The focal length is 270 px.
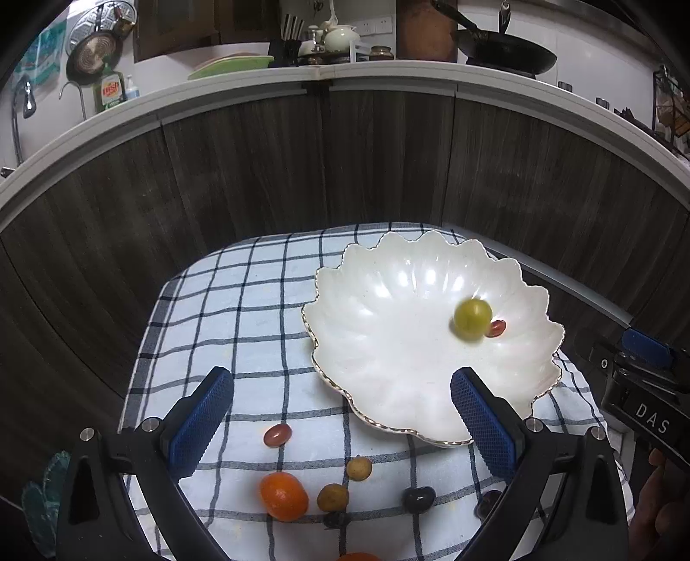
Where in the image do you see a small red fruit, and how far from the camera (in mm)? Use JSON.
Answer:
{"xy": [495, 329], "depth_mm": 280}

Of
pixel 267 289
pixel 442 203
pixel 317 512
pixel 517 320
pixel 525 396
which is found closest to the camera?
pixel 317 512

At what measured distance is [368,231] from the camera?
47.5 cm

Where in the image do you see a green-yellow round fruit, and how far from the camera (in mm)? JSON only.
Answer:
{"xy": [473, 319], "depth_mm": 273}

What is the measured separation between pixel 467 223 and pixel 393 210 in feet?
0.675

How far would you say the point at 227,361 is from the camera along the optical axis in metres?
0.287

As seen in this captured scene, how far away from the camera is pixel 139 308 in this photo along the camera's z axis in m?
0.466

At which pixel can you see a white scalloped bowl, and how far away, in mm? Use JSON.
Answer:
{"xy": [388, 353], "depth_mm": 288}

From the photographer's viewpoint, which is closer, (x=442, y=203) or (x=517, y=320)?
(x=517, y=320)

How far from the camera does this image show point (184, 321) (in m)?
0.330

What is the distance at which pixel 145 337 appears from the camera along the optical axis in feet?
0.982

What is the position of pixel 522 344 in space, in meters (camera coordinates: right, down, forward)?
(0.212, 0.060, 0.253)

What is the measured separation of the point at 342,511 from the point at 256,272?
1.149ft

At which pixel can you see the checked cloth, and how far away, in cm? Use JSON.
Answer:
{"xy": [242, 311], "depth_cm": 34.6}

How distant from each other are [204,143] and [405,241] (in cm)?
45.3

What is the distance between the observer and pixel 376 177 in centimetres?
65.2

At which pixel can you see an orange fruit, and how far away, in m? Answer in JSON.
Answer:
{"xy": [283, 496], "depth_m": 0.152}

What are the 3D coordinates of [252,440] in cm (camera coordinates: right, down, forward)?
(-8.6, 14.3, 21.9)

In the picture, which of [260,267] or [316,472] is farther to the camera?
[260,267]

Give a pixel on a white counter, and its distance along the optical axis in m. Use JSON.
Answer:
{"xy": [388, 84], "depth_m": 0.464}

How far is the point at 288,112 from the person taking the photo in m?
0.554

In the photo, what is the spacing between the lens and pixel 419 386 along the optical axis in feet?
0.828

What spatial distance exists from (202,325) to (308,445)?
0.216 metres
